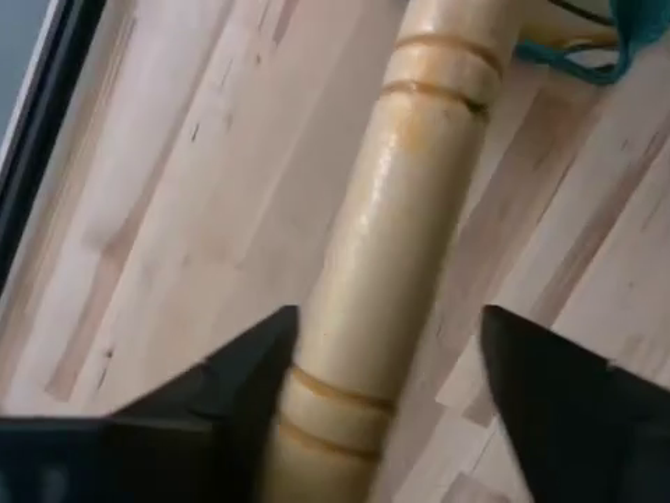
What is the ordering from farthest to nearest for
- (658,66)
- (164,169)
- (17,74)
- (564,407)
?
1. (17,74)
2. (164,169)
3. (658,66)
4. (564,407)

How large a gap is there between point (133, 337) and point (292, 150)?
0.204m

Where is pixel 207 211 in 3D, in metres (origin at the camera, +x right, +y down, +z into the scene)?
(-0.099, -0.031, 0.355)

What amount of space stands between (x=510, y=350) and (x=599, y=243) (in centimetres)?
26.3

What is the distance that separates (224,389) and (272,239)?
0.930 ft

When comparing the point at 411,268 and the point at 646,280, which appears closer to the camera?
the point at 411,268

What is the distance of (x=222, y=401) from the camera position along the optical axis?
0.209ft

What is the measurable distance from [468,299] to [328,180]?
134 mm

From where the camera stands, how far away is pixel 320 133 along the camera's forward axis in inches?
13.04

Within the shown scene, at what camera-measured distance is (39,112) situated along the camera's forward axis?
357 millimetres

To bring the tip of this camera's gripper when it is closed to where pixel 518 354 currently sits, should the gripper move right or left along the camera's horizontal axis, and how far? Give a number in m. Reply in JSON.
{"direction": "right", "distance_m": 0.021}

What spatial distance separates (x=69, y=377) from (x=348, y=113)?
1.068 feet

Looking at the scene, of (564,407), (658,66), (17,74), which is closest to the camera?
(564,407)

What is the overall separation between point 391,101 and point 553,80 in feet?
0.883

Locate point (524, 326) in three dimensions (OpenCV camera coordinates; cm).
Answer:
(3.8, 1.5, 9.0)

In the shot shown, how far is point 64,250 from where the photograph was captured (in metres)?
0.381

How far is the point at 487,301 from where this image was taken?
1.058 feet

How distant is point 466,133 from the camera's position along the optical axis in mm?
81

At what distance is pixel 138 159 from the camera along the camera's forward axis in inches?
14.17

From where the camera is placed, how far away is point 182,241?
361 mm

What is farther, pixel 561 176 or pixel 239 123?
pixel 239 123

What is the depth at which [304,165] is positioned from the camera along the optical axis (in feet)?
1.103

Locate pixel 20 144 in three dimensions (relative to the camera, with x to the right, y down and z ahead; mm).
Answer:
(-247, -84, 360)

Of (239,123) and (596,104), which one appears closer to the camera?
(596,104)

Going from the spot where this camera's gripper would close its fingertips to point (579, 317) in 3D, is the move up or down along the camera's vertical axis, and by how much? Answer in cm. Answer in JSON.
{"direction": "down", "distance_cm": 2.7}

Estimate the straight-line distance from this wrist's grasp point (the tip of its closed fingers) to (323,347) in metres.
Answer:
0.034

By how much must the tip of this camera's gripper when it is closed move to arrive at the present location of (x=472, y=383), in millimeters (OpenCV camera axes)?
(89, 78, 222)
